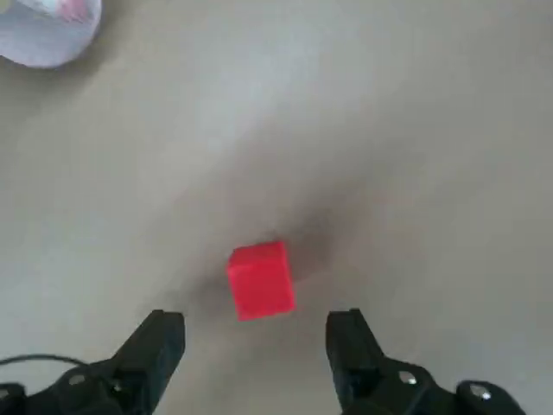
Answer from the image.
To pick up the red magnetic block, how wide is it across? From the image, the width of the red magnetic block is estimated at 3.7 cm.
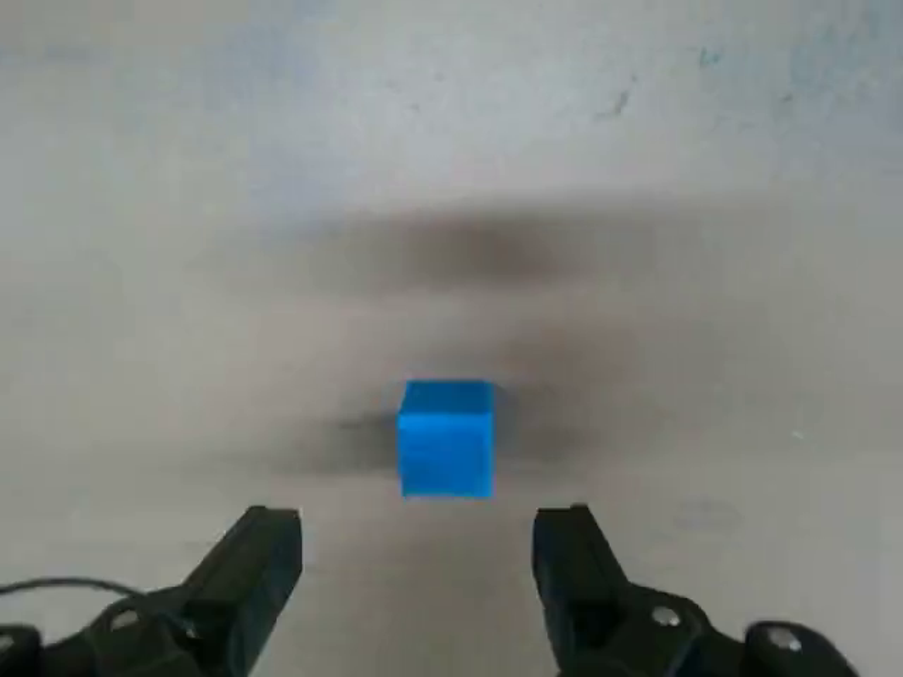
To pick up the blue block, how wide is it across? From the image, the width of the blue block is estimated at 3.6 cm.
